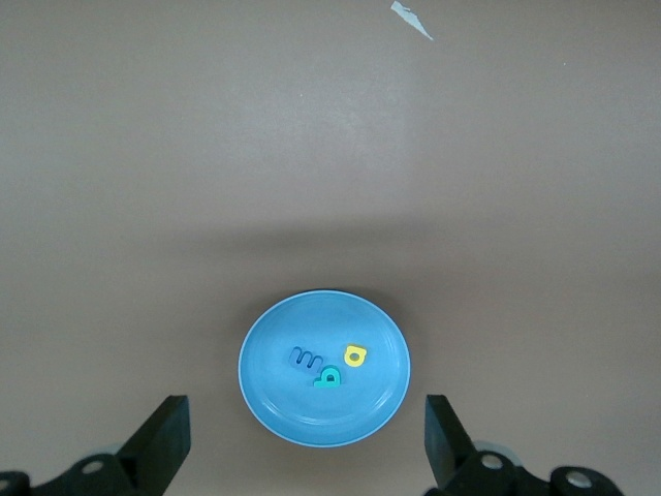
Operator: For this image, determine the depth of the surface at 284,395.
Robot: 48.2 centimetres
Operator: Is it more than 28 centimetres from the camera to the surface at 525,48? Reply YES or NO.
Robot: YES
Operator: how far away is the surface at 35,243 from the camera in this shot
Robot: 44.5 centimetres
Operator: Calculate the distance from the surface at 434,303 to the surface at 55,386.
Robot: 46.7 centimetres
